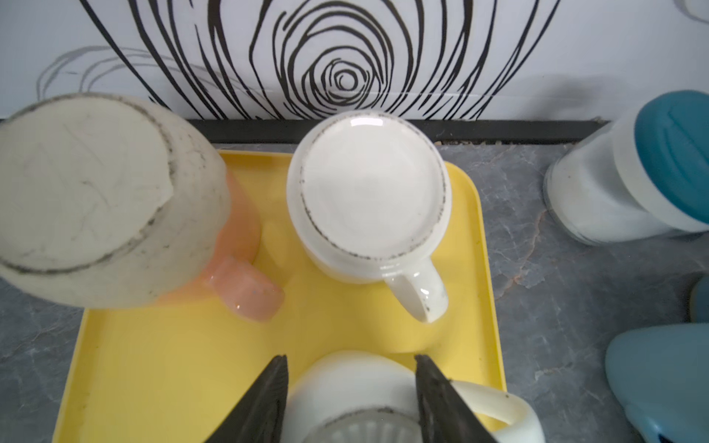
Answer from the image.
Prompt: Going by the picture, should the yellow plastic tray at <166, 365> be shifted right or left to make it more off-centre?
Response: Left

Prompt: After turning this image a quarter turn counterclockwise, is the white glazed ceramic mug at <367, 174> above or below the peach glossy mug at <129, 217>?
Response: Above

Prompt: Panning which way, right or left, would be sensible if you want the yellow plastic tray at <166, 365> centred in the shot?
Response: Left

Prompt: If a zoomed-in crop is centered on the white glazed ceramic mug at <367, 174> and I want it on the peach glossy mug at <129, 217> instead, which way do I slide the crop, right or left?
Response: Left

